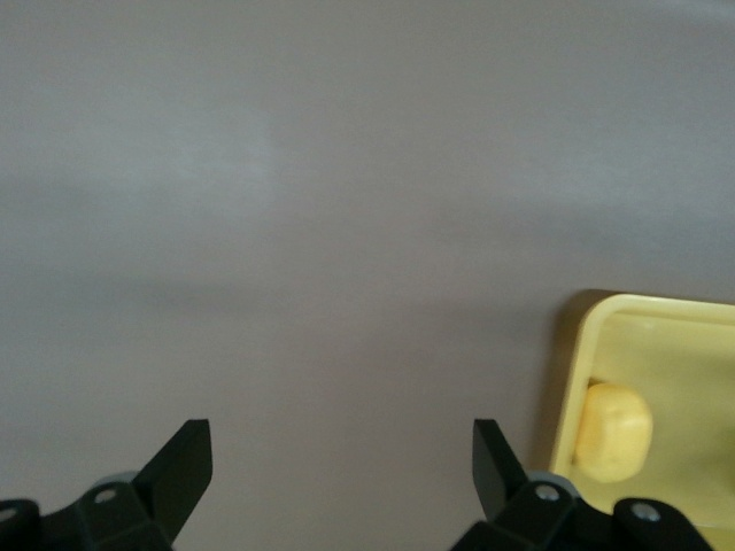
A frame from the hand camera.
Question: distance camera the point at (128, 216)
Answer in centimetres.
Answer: Looks like 40.7 centimeters.

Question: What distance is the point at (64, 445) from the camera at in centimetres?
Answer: It's 45.4 centimeters away.

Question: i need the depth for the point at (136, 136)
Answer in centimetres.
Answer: Its depth is about 39.2 centimeters.

